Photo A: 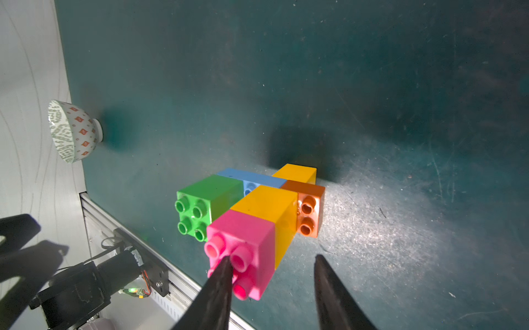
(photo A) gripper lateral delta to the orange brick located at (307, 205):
right: 2.7 cm
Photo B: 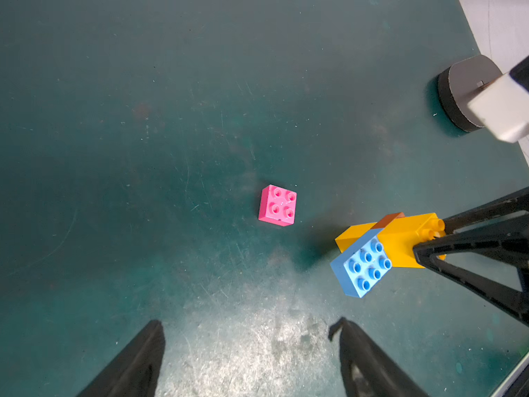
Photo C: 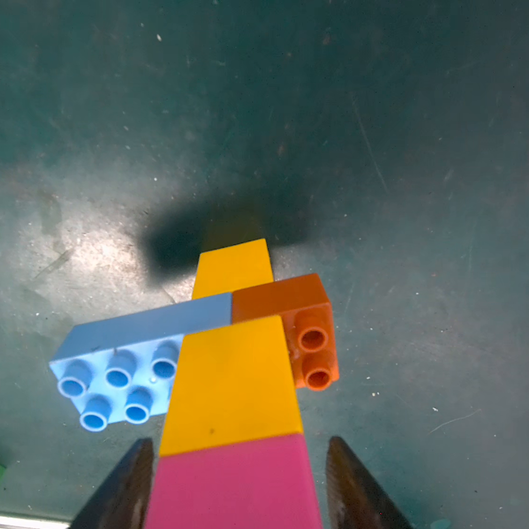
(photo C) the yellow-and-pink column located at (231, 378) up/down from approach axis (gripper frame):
up: 2.9 cm
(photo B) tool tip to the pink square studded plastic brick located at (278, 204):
14.6 cm
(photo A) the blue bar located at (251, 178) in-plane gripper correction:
left: 1.6 cm, then up: 0.4 cm
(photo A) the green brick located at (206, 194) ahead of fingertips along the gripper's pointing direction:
5.0 cm
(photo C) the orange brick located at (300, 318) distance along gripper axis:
2.1 cm
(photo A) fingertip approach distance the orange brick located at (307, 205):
4.1 cm
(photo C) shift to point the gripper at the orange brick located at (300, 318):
right: 2.1 cm, then up: 3.3 cm
